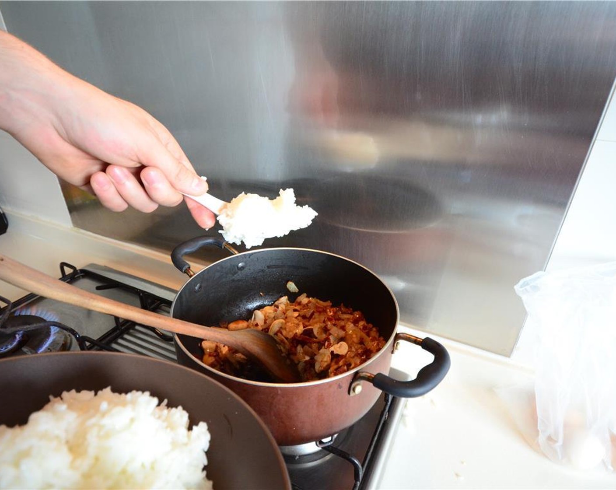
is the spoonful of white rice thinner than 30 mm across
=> no
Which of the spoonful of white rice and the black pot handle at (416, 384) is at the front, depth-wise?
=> black pot handle
